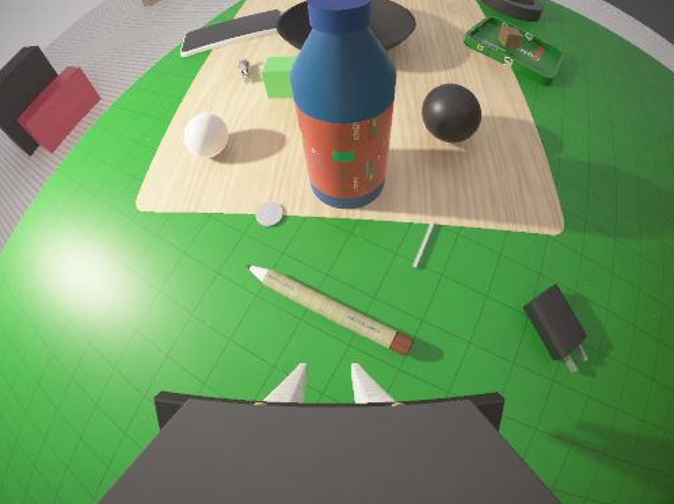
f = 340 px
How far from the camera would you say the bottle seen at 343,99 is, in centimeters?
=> Estimated at 15.4 centimeters.
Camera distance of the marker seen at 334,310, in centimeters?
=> The marker seen at 334,310 sits about 20.5 centimeters away.
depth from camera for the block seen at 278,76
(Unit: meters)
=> It's roughly 0.280 meters from the lens.
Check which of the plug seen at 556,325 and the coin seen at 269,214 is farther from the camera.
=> That would be the coin.
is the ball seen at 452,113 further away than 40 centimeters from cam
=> No.
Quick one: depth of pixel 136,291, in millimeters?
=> Its depth is about 229 millimeters.
